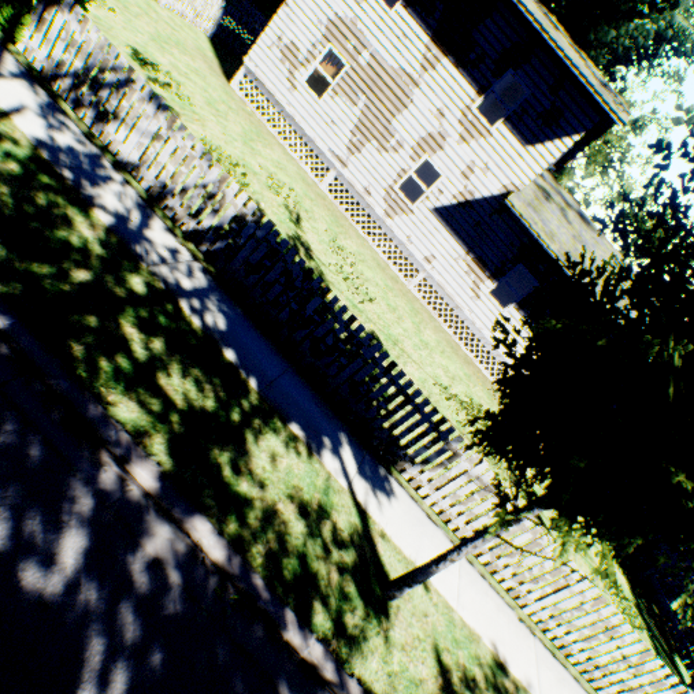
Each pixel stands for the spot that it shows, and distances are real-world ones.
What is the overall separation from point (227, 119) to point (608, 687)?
1635 centimetres

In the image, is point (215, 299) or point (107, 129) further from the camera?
point (107, 129)

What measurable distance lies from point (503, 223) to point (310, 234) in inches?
281

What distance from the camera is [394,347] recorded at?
446 inches

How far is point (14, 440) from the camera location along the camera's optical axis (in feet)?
11.4

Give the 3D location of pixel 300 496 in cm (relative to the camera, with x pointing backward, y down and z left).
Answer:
(-516, 176, 54)

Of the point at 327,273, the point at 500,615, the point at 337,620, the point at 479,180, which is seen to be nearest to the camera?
the point at 337,620

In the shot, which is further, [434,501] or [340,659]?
[434,501]

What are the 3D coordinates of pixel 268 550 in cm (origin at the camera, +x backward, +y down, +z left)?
(-435, 203, 77)

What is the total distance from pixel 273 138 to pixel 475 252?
28.0 feet

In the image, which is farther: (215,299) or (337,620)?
(215,299)

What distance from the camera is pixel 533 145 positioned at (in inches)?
559

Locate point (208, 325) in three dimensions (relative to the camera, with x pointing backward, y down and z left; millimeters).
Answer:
(-6046, -296, 1875)

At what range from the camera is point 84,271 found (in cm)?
502

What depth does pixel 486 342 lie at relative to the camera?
16.4 meters

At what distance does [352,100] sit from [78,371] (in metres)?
14.6

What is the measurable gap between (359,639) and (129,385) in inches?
137

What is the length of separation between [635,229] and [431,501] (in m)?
5.06

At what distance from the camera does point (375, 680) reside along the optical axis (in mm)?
4243

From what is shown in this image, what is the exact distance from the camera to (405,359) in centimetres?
1132

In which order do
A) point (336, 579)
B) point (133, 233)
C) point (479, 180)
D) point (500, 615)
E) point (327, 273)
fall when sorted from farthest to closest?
point (479, 180) > point (327, 273) > point (500, 615) > point (133, 233) > point (336, 579)

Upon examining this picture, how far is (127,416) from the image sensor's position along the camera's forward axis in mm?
4200

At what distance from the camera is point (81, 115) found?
7203 mm
